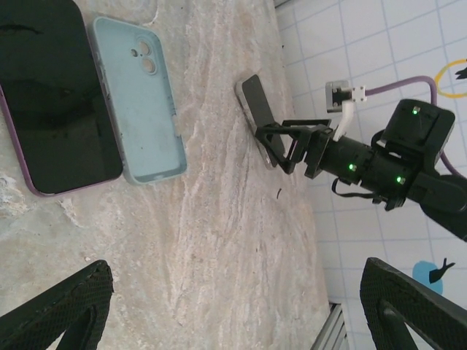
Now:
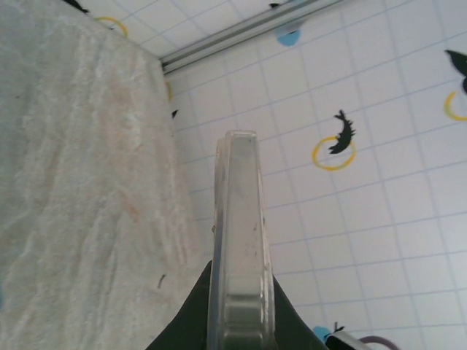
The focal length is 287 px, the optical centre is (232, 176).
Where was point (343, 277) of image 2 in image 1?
hidden
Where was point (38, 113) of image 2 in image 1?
[194, 24]
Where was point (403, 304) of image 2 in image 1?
out of view
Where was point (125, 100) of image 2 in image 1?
[248, 25]
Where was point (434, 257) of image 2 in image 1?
out of view
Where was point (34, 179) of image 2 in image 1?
[195, 78]
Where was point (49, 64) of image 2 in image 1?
out of view
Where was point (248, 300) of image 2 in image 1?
moved
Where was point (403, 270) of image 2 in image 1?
out of view
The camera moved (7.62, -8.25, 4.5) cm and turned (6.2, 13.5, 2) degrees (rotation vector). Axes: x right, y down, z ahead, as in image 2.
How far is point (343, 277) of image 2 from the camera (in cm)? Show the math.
Match in image 1: hidden, so can't triangulate
Depth by eye: about 56.4 cm
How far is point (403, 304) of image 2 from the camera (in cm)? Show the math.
Match in image 1: out of view, so can't triangulate
Depth by eye: about 53.0 cm
